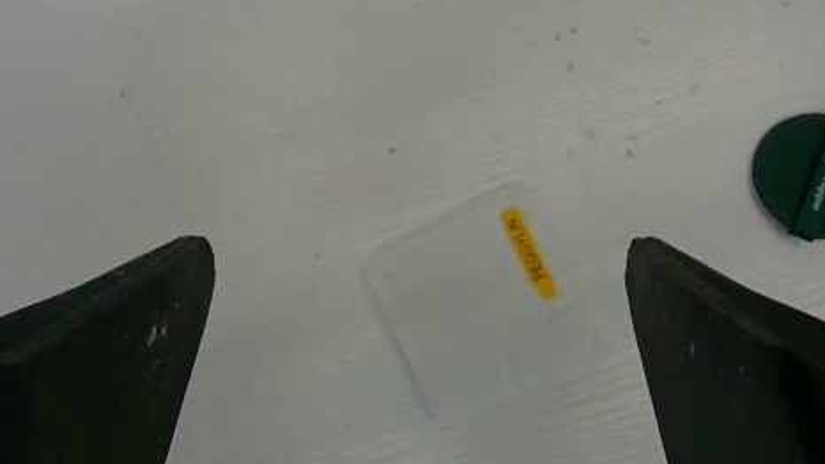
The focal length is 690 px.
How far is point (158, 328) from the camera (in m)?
0.123
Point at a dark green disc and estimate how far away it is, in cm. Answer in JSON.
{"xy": [820, 177], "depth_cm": 28.0}
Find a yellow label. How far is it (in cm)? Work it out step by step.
Pixel: (528, 250)
Edges: (507, 208), (549, 297)
Span in the image = √((549 − 507)² + (297 − 208)²) = 98 px
Physical span ≈ 4.0 cm
Depth = focal length × physical span ÷ span in the image = 690 × 4.0 ÷ 98 = 28.2 cm
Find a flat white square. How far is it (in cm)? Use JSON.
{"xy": [475, 317], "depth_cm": 27.9}
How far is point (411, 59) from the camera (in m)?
0.302
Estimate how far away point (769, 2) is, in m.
0.296
